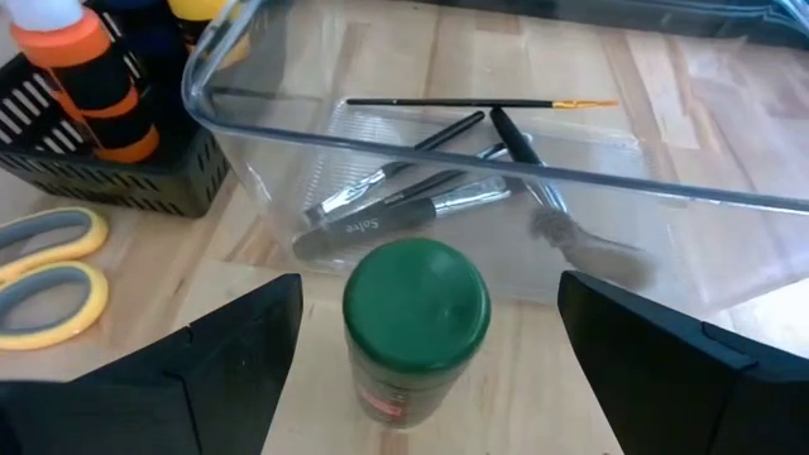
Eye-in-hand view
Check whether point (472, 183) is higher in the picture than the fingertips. Yep
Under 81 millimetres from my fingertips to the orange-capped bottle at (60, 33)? Nope
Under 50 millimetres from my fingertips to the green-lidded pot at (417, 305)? Yep
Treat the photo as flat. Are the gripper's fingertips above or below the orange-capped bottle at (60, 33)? Below
